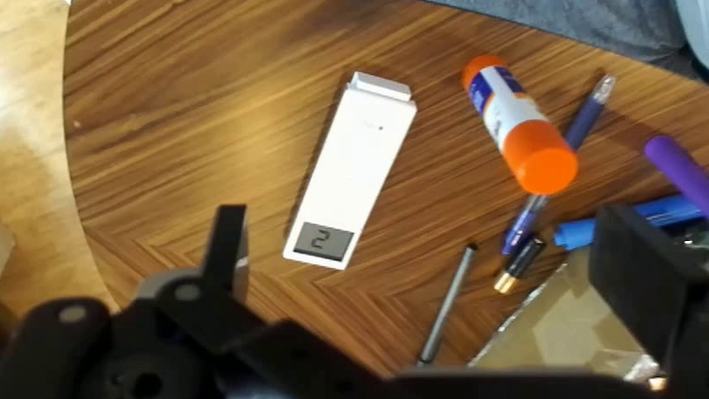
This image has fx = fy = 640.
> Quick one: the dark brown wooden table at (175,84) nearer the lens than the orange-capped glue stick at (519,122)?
no
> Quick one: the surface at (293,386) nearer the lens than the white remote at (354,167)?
yes
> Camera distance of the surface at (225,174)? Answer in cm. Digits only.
40.1
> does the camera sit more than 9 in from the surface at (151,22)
yes
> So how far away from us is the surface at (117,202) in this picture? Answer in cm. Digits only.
40.5
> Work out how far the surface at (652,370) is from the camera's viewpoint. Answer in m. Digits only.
0.383
